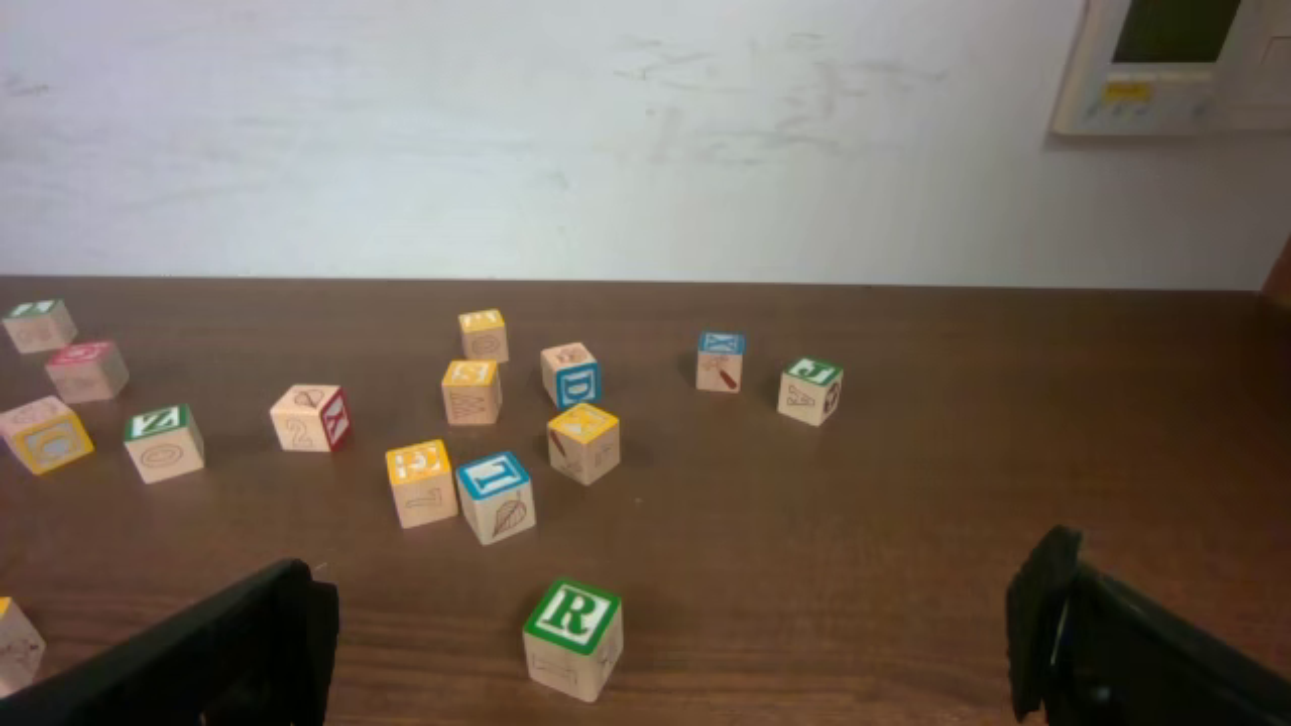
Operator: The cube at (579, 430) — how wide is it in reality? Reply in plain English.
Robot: Looks like 39 millimeters.
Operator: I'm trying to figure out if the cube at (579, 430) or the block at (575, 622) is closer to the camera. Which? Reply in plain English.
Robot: The block sits closer.
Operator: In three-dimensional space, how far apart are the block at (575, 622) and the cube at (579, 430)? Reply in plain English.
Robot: It's about 127 millimeters.
